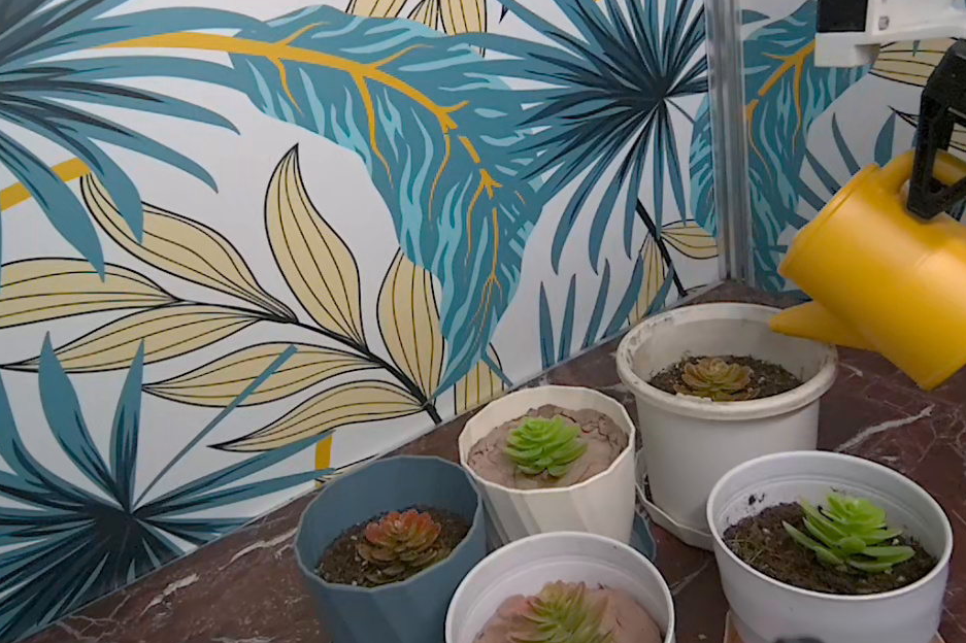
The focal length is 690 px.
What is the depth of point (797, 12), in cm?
88.0
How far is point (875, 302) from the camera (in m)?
0.457
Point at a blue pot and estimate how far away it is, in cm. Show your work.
Location: (389, 623)
Opposite edges: (320, 618), (485, 552)
Size in the image = sqrt((485 - 320)**2 + (618 - 552)**2) = 178 px
Actual size ~ 11.5 cm
Distance from the camera = focal length * actual size / size in the image = 690 * 11.5 / 178 = 44.6 cm
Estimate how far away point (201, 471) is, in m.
0.728
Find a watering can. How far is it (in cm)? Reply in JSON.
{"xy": [911, 289], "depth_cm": 44.2}
